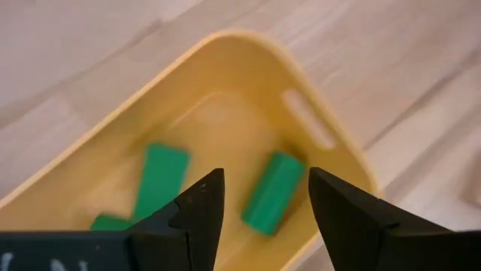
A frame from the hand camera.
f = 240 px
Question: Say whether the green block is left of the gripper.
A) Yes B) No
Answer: B

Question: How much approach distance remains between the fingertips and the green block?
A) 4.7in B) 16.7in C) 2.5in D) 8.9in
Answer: C

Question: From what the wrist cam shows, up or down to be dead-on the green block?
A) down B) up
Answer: A

